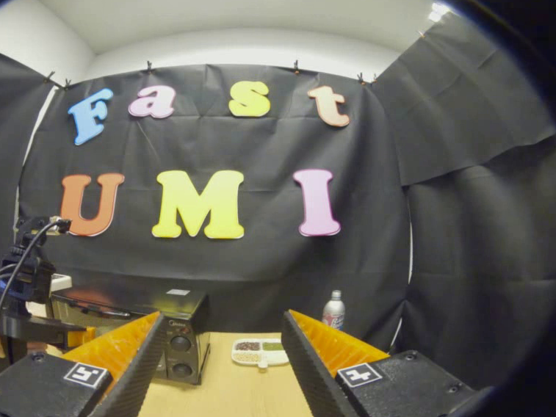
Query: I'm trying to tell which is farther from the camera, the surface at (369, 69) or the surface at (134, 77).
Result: surface at (369, 69)
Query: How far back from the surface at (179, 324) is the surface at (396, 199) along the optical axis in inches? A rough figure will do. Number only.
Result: 25
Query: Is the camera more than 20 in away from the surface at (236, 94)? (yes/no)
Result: Yes.
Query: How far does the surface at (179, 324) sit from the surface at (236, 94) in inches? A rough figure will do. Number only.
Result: 41
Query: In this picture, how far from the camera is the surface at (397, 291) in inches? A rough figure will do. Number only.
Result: 35
